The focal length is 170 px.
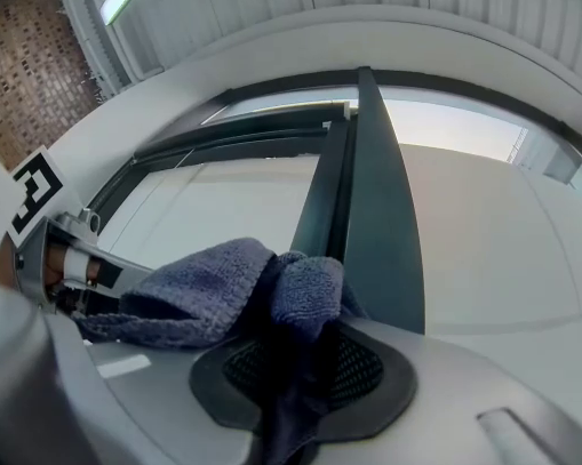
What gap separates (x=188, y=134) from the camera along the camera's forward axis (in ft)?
1.41

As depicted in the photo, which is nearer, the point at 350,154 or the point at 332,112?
the point at 350,154

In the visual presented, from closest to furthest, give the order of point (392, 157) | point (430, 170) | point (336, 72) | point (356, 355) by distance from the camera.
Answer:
point (356, 355) → point (392, 157) → point (430, 170) → point (336, 72)

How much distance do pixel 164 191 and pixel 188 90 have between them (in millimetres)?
794

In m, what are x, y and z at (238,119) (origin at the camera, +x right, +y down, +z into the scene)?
(-0.127, -0.263, 0.356)

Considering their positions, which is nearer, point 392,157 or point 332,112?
point 392,157

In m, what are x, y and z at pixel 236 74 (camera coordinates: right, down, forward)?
(-0.403, -1.081, 0.924)

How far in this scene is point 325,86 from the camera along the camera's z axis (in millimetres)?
835

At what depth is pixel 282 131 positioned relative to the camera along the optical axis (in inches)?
12.92

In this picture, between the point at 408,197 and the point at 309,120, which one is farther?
the point at 309,120

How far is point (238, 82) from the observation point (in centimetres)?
97.4

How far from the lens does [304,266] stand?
0.09 m

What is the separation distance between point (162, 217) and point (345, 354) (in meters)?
0.48

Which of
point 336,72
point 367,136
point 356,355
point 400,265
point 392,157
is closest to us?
point 356,355

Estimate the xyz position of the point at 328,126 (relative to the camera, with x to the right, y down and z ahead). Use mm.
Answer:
(68, -200, 288)

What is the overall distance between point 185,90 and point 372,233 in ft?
4.08

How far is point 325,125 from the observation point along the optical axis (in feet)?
0.95

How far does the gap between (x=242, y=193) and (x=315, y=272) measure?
30.6 cm

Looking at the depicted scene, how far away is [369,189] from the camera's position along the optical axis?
5.72 inches

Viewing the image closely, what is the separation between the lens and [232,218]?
0.32 meters

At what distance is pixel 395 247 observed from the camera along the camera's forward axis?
0.12 meters

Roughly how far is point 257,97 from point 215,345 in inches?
54.59

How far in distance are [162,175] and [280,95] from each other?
889 mm
